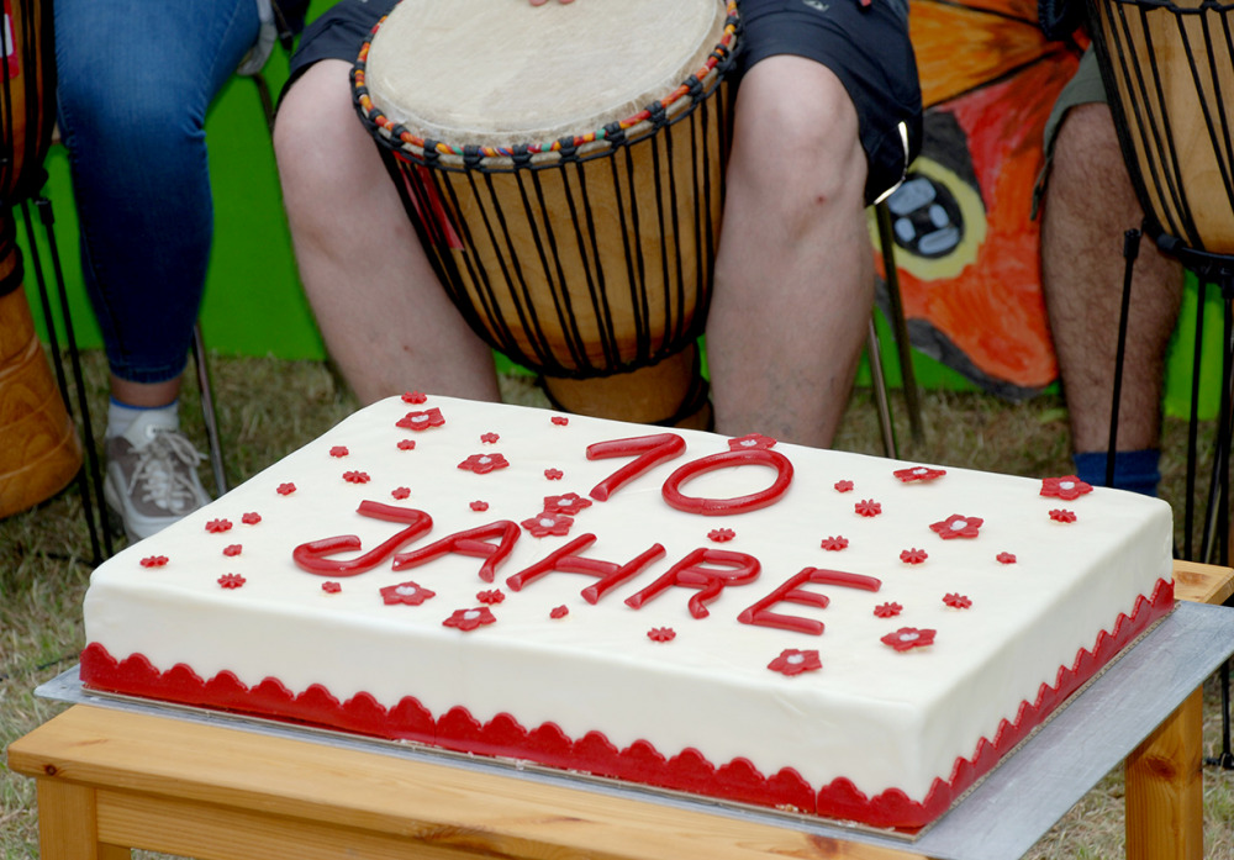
* **sensor-to-white sneaker distance:** 2.7 metres.
* **distance camera to the blue sock:** 2.5 metres.
* **estimated 3D distance, the black metal stand leg at <63, 381> to the white sheet cake at <681, 536>:** 1.0 metres.
* **distance between the blue sock at <1124, 469> and the spot at <1114, 565>:** 0.7 metres.
* **farthest of the spot at <17, 82> and the white sheet cake:** The spot at <17, 82>.
* **the black metal stand leg at <63, 381> distance from viewpoint:** 2.7 metres.
* **the spot at <1114, 565> range from camera:** 1.9 metres.
